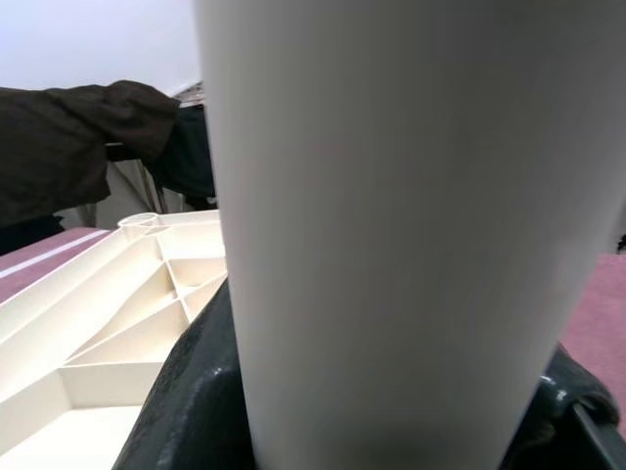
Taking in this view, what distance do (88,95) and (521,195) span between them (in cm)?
97.7

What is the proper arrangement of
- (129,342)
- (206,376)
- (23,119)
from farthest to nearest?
1. (23,119)
2. (129,342)
3. (206,376)

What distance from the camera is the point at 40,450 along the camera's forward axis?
0.223m

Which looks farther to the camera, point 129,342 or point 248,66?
point 129,342

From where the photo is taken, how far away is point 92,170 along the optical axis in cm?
83.9

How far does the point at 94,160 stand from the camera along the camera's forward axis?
2.762ft

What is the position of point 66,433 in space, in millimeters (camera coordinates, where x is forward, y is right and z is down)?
(233, -148, 123)

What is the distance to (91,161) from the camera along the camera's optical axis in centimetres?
83.8

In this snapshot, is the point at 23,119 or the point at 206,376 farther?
the point at 23,119

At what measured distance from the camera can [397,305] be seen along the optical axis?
0.156 feet

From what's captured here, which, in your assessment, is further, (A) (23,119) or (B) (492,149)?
(A) (23,119)

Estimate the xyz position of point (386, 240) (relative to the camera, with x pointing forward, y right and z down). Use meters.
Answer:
(0.044, 0.008, 0.001)

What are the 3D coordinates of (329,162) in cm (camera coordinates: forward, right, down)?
(4.2, 0.2, -0.7)

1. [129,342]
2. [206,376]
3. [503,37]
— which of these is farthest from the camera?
[129,342]

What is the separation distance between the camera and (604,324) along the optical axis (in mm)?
275

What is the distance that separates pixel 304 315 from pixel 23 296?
39.3cm

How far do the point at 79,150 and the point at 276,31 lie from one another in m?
0.929

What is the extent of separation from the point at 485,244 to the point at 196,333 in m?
0.044

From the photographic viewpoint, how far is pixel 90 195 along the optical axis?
840mm

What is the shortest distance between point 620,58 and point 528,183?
0.049ft

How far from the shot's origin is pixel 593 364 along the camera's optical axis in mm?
240

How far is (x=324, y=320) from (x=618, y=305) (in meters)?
0.340

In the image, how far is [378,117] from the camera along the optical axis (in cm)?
3.9
